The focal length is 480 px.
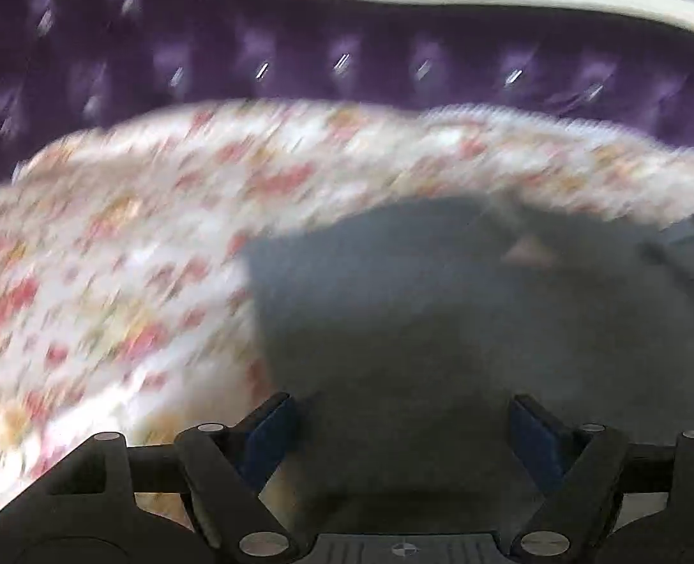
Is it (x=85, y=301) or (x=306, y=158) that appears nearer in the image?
(x=85, y=301)

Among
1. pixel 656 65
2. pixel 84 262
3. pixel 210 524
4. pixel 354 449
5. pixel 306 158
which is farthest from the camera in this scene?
pixel 656 65

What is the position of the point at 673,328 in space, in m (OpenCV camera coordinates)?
(0.158, 0.022, 0.192)

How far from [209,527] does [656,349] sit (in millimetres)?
198

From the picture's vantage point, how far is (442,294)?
206 millimetres

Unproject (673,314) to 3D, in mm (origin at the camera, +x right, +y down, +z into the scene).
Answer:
(163, 16, 199)

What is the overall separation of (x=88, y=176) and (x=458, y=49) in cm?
37.5

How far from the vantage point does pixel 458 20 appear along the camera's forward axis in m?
0.434

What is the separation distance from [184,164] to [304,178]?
0.345 feet

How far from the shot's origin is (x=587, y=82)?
0.426 meters

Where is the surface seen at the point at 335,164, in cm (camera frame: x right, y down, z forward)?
(-1.0, -8.7, 34.7)

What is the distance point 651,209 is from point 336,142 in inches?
9.94

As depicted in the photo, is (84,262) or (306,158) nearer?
(84,262)

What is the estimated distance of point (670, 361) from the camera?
0.174m

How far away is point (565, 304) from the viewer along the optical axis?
20.2 cm

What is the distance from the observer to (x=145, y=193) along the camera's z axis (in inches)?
12.30

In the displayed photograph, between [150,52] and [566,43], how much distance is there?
0.442 m

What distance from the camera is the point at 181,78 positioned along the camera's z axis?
46.1 centimetres

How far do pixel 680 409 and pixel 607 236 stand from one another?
13.4 centimetres

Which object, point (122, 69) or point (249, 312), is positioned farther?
point (122, 69)

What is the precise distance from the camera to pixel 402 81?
18.46 inches

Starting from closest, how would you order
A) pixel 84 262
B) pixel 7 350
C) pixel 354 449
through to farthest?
1. pixel 354 449
2. pixel 7 350
3. pixel 84 262

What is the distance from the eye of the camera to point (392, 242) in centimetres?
24.3
